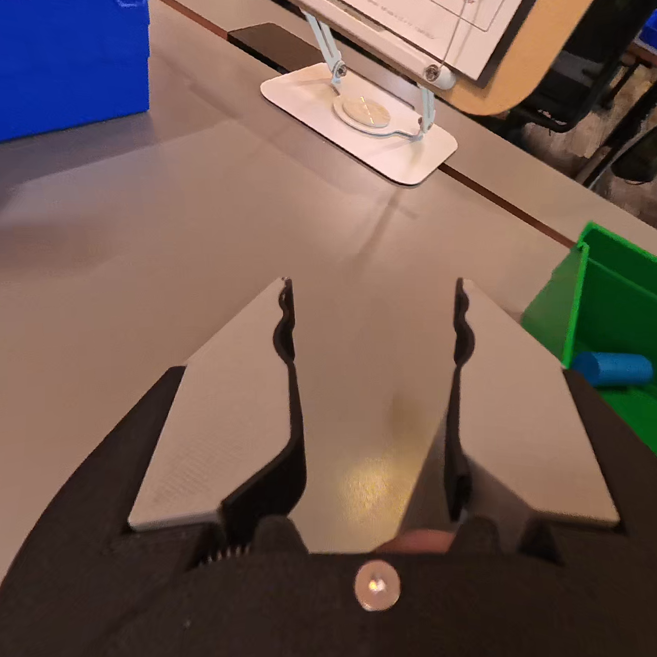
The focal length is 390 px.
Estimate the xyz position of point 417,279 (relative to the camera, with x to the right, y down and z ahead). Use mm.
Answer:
(85, -46, 351)

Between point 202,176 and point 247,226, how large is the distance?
70mm

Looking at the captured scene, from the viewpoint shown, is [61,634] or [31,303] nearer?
[61,634]

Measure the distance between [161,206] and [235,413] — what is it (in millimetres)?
302

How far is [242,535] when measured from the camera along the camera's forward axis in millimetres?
69

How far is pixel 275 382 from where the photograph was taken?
3.53 inches

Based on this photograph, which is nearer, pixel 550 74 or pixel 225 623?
pixel 225 623

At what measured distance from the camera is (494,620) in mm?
46

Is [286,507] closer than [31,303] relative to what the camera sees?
Yes

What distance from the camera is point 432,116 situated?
1.488 ft

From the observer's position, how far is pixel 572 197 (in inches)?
19.79

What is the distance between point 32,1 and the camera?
0.28m

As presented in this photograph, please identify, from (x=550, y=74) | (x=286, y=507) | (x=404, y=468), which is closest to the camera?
(x=286, y=507)

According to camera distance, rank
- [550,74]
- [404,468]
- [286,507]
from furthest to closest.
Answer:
[550,74], [404,468], [286,507]

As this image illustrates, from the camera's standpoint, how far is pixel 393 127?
1.564 ft

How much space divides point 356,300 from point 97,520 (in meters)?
0.27

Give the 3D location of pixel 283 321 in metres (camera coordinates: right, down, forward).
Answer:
(-0.011, -0.002, 0.109)

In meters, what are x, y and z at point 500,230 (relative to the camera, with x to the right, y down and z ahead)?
(0.199, -0.115, 0.422)

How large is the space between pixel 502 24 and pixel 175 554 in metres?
0.38

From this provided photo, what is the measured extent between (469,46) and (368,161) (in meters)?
0.16

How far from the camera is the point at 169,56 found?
46.3 cm

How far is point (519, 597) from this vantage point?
1.85 inches

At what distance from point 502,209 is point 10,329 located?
0.47 m
